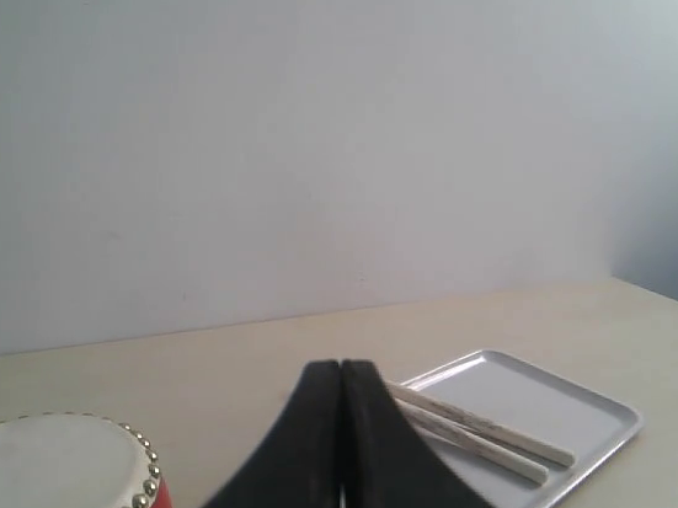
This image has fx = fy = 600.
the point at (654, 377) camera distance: 0.731 m
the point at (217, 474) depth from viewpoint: 0.487 m
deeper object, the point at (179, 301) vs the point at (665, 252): the point at (665, 252)
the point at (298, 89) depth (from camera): 0.696 m
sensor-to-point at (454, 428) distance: 0.559 m
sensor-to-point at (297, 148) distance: 0.721 m
